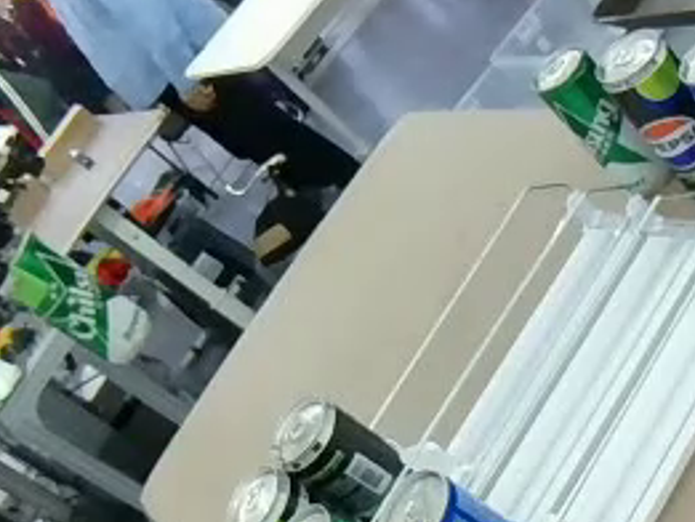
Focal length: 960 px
Depth comparison of the spot at column 379, row 94 and the spot at column 416, row 400: the farther is the spot at column 379, row 94.
Depth-wise, of the spot at column 384, row 81 and the spot at column 105, row 27, the nearer is the spot at column 105, row 27.
Looking at the spot at column 632, row 38 and the spot at column 190, row 203, the camera sits closer to the spot at column 632, row 38.
By my estimate, the spot at column 430, row 94 is 3.4 m from the camera.
The real-world distance between the spot at column 416, row 400 and the spot at column 384, row 81 is approximately 3.1 m.
The Euclidean distance from the spot at column 430, row 94 to the spot at column 190, row 203 measures 1.1 m.
